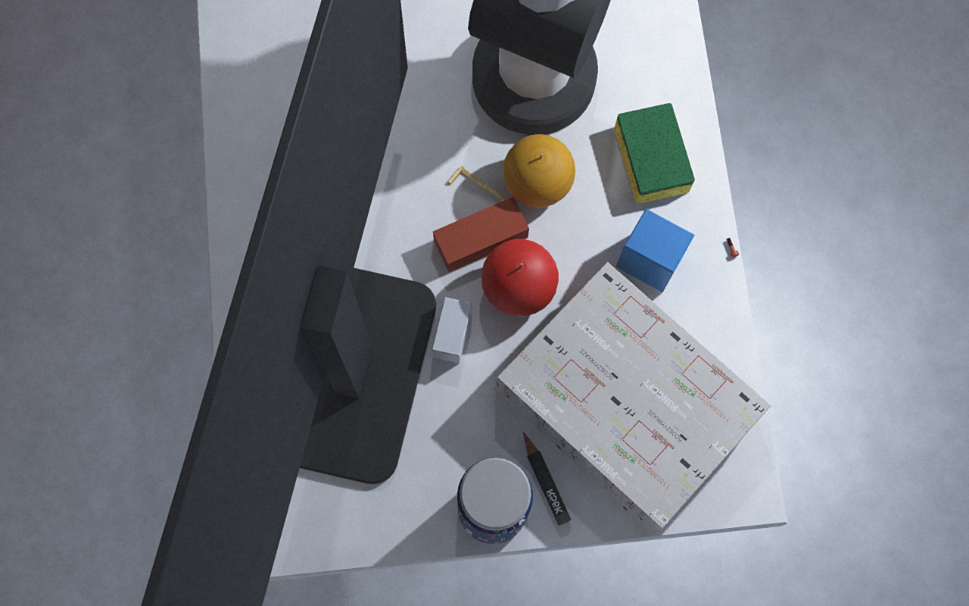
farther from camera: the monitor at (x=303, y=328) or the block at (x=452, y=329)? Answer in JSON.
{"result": "block"}
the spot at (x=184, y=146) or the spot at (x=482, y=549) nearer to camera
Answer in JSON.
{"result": "spot at (x=482, y=549)"}
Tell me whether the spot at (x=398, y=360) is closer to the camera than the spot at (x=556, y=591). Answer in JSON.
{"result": true}
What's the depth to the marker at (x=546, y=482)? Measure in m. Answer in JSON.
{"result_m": 1.23}
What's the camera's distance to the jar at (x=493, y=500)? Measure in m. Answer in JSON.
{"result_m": 1.10}
